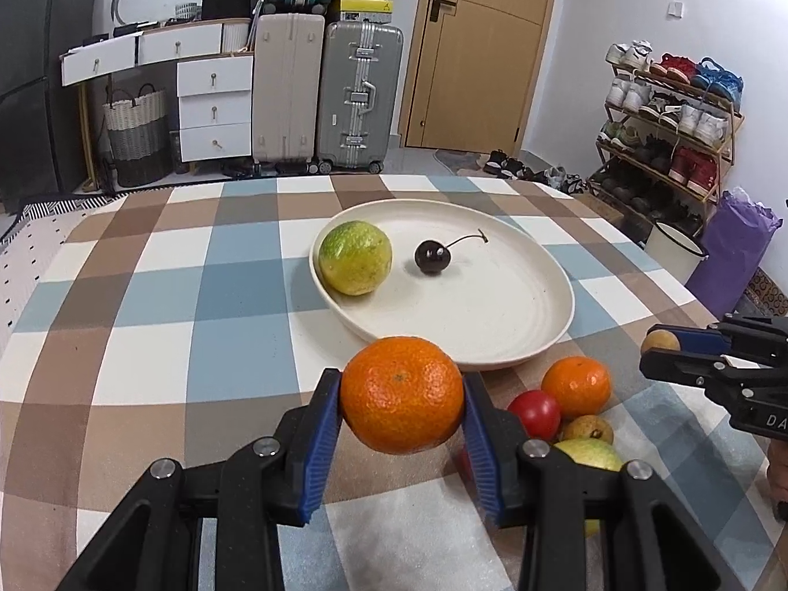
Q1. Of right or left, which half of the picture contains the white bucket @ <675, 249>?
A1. Right.

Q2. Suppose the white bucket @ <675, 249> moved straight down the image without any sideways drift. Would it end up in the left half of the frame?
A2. No.

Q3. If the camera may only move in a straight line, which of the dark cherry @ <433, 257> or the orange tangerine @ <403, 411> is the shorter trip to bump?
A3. The orange tangerine.

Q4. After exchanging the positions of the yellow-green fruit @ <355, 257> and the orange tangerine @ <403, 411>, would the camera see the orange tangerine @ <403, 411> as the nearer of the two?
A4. No.

